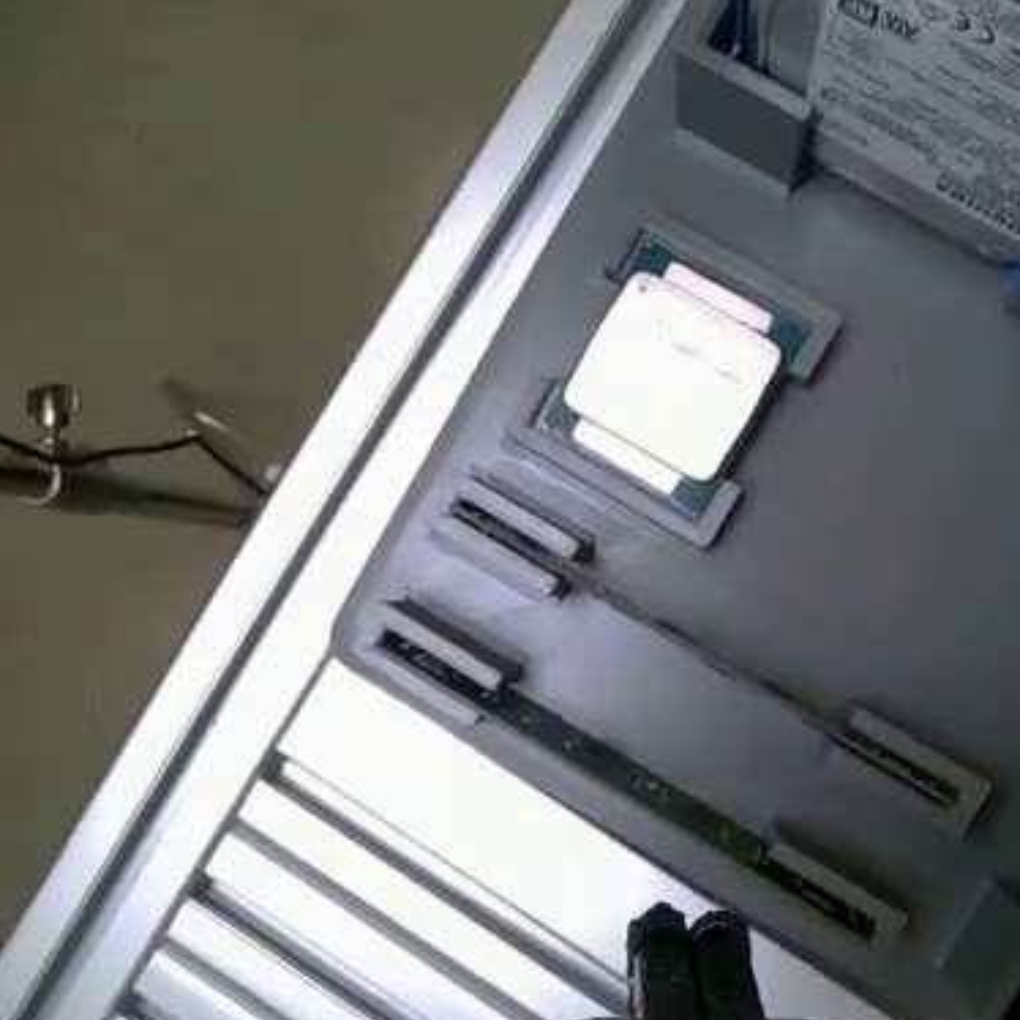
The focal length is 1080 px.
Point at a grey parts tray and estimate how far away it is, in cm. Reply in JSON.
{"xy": [852, 702], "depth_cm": 26.7}
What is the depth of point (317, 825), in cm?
28.8
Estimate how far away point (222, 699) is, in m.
0.292
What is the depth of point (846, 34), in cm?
20.0
